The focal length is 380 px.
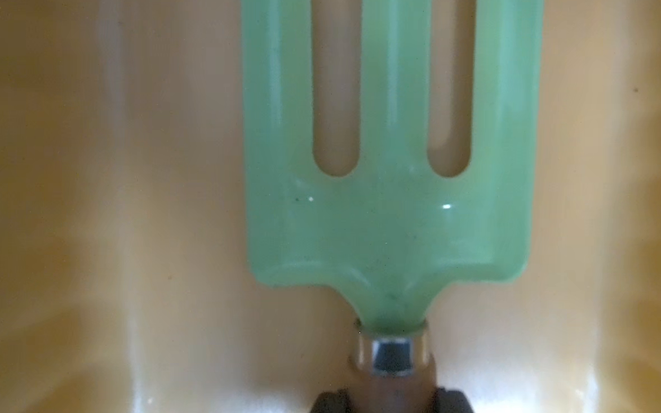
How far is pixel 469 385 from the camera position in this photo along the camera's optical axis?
104 millimetres

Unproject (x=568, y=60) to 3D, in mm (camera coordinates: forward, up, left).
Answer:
(90, 36, -62)

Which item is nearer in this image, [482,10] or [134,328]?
[482,10]

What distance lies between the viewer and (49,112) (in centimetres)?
9.2

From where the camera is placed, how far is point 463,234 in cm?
8.6

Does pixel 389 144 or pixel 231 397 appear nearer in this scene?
pixel 389 144

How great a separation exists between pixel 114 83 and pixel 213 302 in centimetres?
5.6

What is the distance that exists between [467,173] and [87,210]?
0.299 ft

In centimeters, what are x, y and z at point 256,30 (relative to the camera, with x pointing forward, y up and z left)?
(8.7, 3.7, 1.6)

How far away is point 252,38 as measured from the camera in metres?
0.087

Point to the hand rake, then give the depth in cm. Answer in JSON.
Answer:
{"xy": [393, 209], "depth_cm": 8.6}

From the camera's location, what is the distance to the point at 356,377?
3.37 inches

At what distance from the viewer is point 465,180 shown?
0.085 meters

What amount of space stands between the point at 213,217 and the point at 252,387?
0.147 feet

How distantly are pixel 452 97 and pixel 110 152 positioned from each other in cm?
8.5

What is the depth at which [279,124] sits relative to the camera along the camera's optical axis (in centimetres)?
8.8

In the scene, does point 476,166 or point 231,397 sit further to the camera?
point 231,397

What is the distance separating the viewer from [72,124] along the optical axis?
9.6cm
